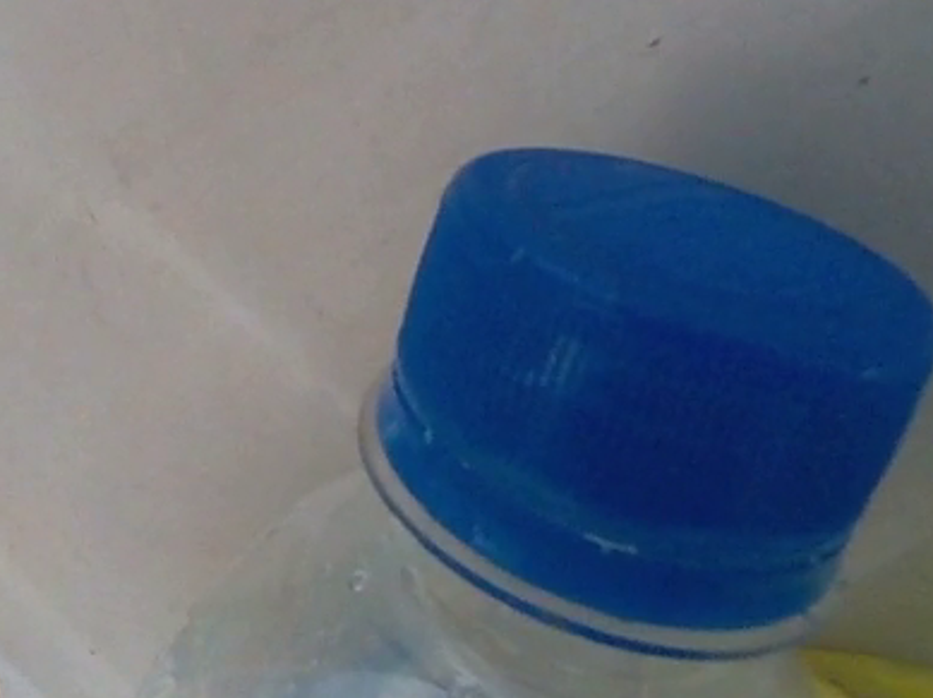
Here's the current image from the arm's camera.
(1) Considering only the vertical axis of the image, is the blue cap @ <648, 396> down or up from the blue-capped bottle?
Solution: up
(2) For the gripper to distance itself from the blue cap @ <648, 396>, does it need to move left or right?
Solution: left
